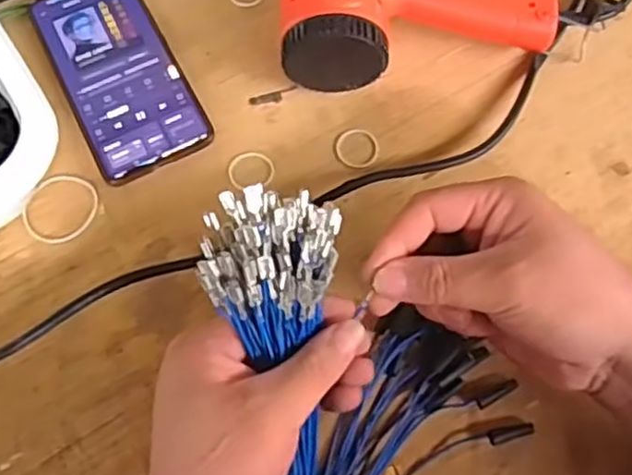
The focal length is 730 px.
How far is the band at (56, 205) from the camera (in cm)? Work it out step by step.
Opposite edges: (21, 210), (100, 210)
True size ≈ 4.9 cm
Size in pixels = 100 - 21 = 79 px
Distance from the camera = focal length × true size / size in pixels = 730 × 4.9 / 79 = 45.3 cm
